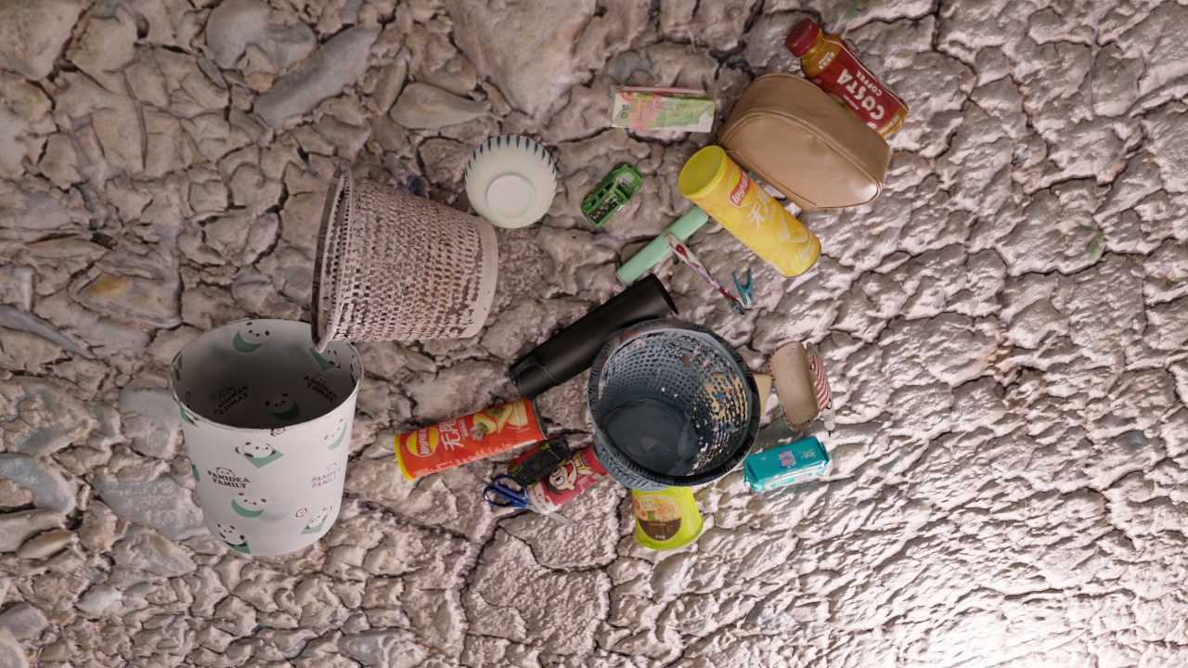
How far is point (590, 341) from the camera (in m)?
1.13
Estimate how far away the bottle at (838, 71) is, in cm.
102.6
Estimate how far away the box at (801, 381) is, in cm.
125.7
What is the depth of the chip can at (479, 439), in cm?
124.2
